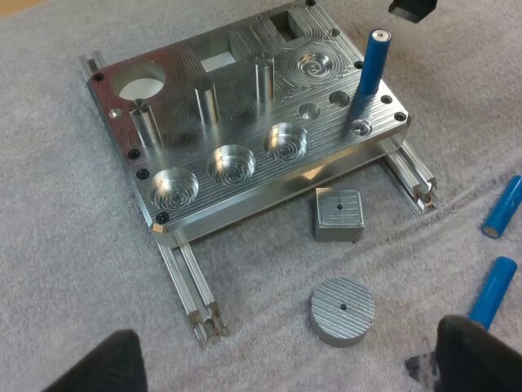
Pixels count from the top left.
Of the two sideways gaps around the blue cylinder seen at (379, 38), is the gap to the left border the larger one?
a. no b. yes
b. yes
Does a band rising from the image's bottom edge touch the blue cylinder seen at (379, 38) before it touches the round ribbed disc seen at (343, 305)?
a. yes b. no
b. no
